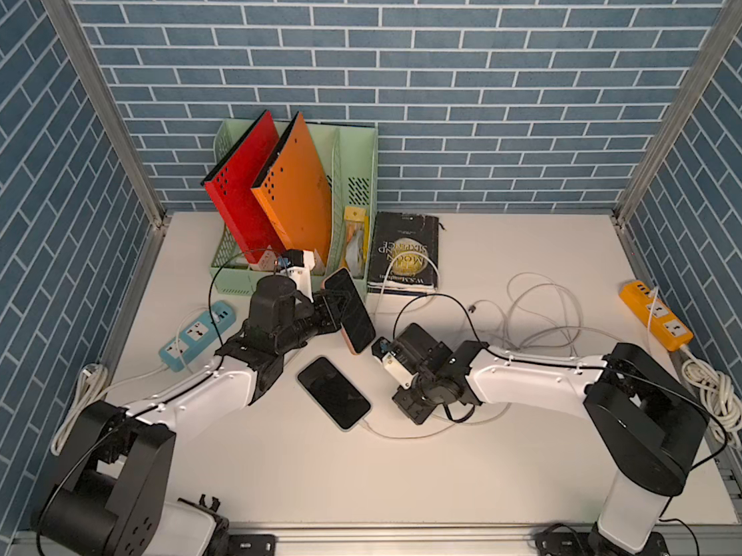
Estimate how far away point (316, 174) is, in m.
1.078
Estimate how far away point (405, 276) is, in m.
1.079
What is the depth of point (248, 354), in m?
0.670
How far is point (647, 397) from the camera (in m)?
0.530
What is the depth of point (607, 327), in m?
1.018
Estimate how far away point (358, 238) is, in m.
1.119
